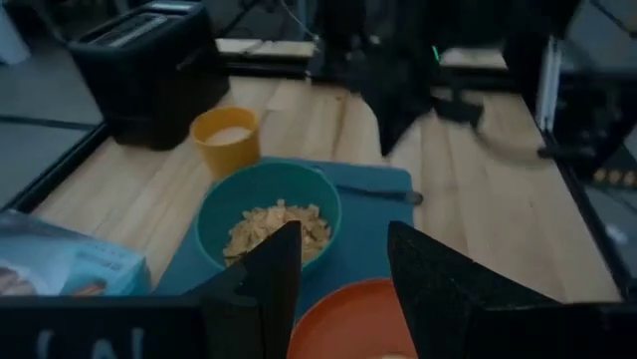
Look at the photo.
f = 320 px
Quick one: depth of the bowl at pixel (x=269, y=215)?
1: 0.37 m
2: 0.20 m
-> 1
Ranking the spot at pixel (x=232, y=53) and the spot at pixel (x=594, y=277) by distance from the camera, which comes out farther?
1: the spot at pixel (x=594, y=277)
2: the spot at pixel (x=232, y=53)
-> 2
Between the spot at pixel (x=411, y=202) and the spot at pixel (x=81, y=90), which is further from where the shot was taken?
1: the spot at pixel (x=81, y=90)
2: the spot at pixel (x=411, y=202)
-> 1
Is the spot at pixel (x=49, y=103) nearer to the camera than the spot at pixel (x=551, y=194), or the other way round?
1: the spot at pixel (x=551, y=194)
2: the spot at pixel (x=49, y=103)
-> 1
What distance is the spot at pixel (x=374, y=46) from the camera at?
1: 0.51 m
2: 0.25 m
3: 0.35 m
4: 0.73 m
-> 3
